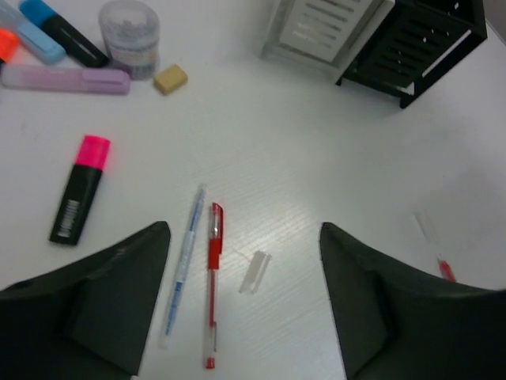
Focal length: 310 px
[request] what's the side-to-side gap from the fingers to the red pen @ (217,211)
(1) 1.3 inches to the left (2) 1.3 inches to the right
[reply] (1) 1.3 inches to the left
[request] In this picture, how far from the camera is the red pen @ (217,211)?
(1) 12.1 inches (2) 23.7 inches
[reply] (1) 12.1 inches
